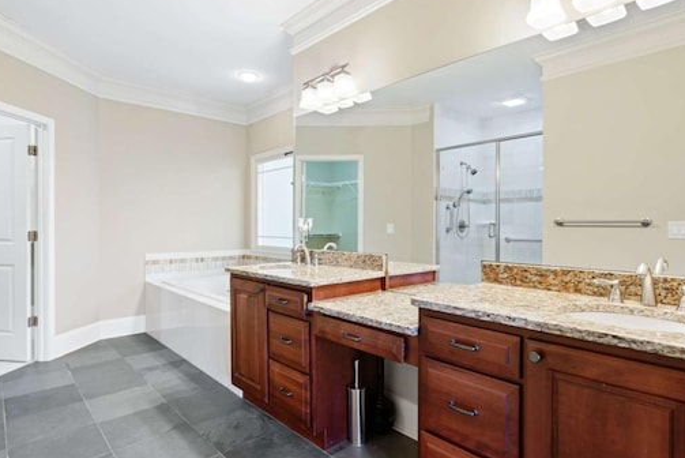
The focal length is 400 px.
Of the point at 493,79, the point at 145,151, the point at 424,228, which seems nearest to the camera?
the point at 493,79

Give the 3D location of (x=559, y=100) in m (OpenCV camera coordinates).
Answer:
(0.91, -0.54, 1.65)

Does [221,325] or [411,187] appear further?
[221,325]

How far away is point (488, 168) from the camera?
191cm

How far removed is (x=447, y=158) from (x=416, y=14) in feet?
2.75

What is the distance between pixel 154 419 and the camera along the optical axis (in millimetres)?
2391

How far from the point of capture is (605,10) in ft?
4.88

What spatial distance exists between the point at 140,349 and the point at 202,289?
0.73m

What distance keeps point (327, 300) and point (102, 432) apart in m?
1.46

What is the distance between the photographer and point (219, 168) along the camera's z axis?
4.70m

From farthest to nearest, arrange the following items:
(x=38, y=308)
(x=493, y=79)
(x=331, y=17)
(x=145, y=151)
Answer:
(x=145, y=151), (x=38, y=308), (x=331, y=17), (x=493, y=79)

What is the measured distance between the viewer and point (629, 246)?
146 cm

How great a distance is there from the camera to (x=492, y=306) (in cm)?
138

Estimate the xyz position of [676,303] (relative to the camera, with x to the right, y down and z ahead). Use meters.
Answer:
(1.15, 0.26, 1.35)

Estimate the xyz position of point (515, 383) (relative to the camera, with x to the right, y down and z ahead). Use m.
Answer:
(0.55, 0.49, 1.25)

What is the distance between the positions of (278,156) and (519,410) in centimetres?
365

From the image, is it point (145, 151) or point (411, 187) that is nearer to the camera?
point (411, 187)

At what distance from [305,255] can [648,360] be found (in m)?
2.20

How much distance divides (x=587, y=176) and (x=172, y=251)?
402 cm

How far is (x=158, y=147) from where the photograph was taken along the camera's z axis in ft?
14.1

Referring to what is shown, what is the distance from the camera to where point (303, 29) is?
9.38 ft

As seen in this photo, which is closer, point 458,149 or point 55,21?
point 458,149

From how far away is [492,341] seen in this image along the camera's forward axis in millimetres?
1299
